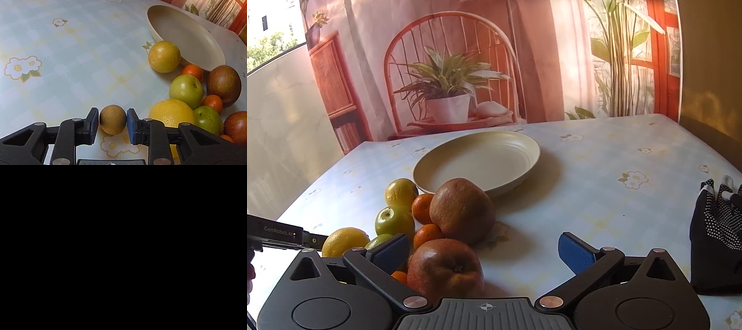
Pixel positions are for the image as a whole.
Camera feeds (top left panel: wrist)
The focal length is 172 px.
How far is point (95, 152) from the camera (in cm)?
15.2
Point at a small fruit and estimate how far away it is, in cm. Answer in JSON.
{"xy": [113, 119], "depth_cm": 14.4}
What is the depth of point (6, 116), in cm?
14.4
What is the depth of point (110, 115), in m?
0.14
